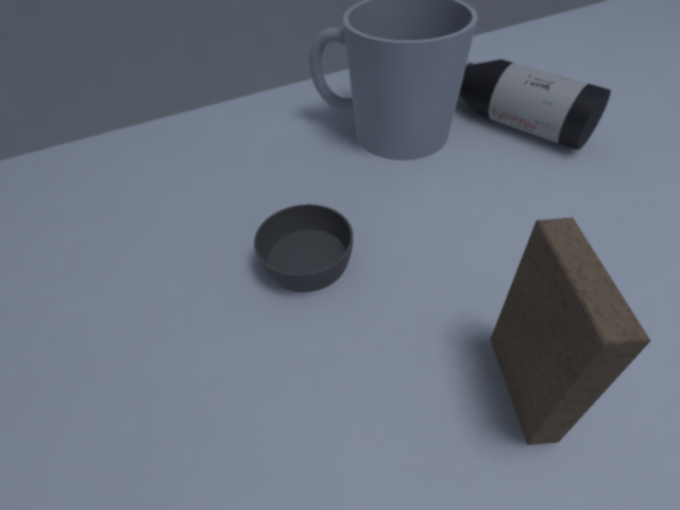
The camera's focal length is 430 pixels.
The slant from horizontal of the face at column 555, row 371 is 90°.
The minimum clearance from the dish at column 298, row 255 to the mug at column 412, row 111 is 90 mm.
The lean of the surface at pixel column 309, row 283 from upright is 10°.
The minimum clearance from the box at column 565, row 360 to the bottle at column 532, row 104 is 178 mm.
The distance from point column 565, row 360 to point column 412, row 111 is 215 mm.
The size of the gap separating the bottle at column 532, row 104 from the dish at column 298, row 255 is 176 mm.
